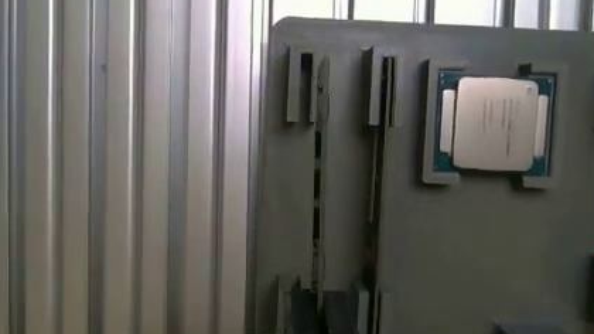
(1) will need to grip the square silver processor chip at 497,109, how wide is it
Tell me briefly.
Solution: Probably around 3.9 centimeters.
